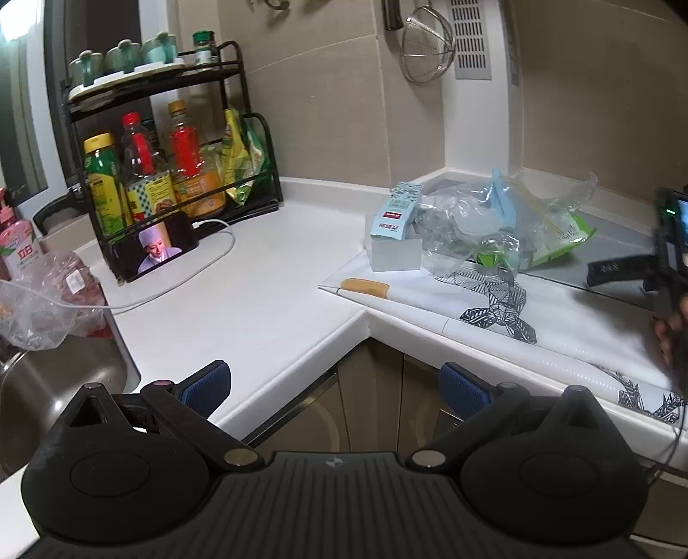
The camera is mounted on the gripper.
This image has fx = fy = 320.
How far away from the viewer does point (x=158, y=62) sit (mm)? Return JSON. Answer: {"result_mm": 435}
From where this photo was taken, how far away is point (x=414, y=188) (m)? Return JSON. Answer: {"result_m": 0.467}
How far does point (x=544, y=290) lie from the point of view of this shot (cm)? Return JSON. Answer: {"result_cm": 33.8}
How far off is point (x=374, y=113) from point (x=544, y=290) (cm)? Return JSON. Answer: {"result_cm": 38.3}
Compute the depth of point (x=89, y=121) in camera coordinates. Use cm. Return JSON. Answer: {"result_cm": 47.5}
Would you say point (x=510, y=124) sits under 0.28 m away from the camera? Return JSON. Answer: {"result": false}
